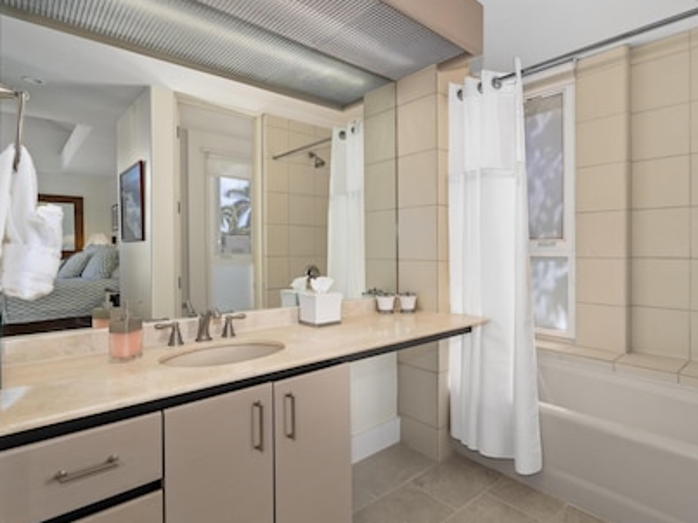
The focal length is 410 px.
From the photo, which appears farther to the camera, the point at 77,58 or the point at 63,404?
the point at 77,58

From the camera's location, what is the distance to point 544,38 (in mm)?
2191

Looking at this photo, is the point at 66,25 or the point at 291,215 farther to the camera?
the point at 291,215

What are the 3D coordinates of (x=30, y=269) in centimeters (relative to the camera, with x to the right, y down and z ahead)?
(-72, 2, 98)

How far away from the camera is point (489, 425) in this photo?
204 cm

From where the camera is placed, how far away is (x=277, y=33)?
72.0 inches

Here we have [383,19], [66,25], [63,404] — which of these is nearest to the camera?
[63,404]

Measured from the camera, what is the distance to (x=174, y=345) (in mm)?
1569

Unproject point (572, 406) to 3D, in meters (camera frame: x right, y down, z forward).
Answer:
(1.35, 0.87, 2.33)

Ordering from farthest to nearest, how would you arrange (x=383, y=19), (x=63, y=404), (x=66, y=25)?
(x=383, y=19)
(x=66, y=25)
(x=63, y=404)

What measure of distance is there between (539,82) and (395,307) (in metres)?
1.79

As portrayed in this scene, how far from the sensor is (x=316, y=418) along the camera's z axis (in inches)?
53.2

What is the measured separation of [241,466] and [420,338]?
856mm

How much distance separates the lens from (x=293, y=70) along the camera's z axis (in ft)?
6.56

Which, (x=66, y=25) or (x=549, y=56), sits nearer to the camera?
(x=66, y=25)

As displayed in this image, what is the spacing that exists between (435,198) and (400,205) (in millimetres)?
247

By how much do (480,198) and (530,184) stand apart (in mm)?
885

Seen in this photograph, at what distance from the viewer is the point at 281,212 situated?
2.01m

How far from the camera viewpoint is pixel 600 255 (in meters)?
2.37

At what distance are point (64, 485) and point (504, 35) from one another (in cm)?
261

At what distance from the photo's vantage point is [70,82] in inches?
58.4

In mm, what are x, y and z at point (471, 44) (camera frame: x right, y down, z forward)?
(601, -1038, 1924)

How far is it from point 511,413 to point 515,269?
732 mm
